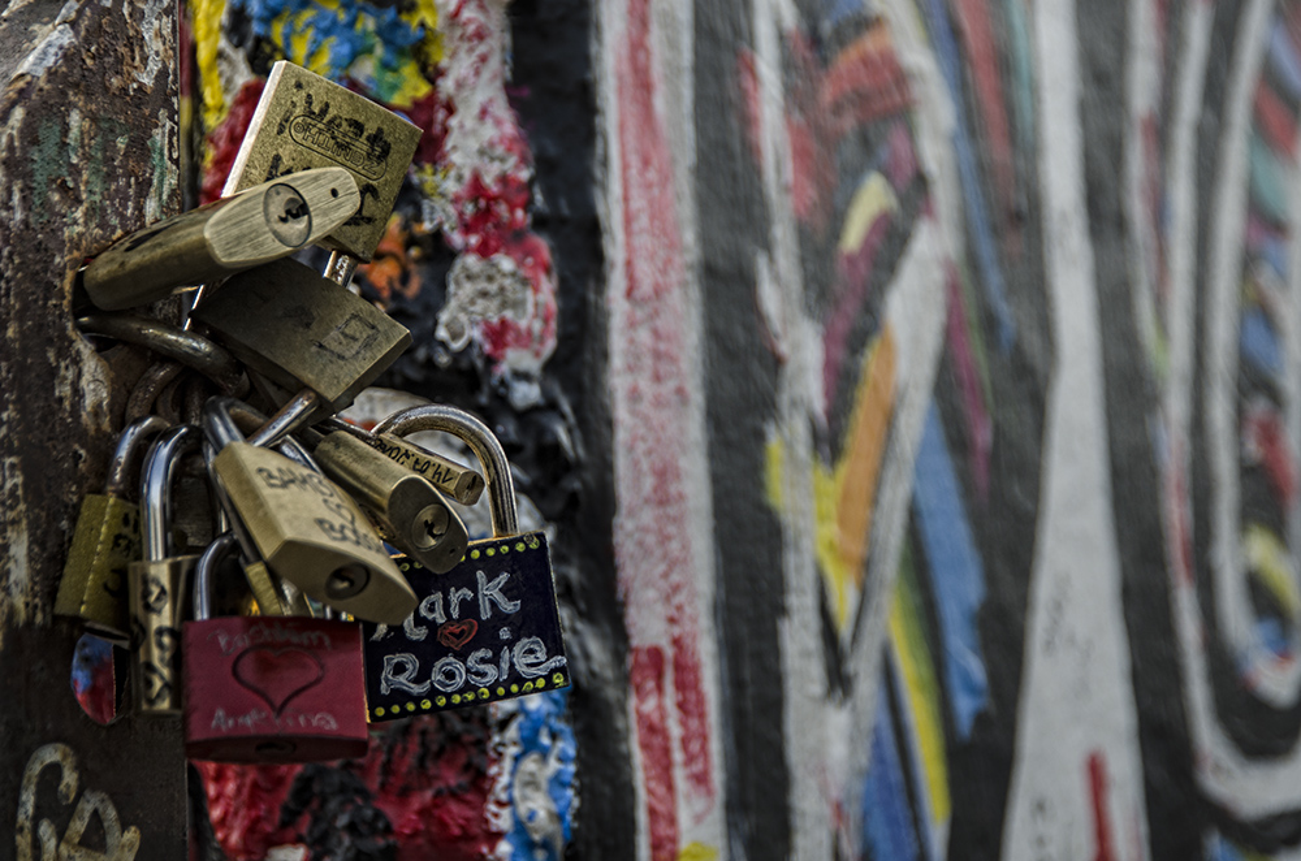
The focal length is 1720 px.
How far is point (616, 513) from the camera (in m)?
0.650
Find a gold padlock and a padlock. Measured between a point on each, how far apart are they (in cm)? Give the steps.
Gold padlock: at (158, 582), depth ≈ 38.8 cm
Padlock: at (471, 606), depth ≈ 44.2 cm
Offset in the image plane ≈ 6.6 cm
Depth offset = 44.2 − 38.8 = 5.4 cm
Total distance = √(offset in the image plane² + depth offset²) = √(6.6² + 5.4²) = 8.5 cm
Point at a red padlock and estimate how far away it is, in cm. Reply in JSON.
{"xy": [271, 682], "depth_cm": 38.3}
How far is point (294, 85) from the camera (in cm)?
44.3
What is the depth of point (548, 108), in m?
0.656
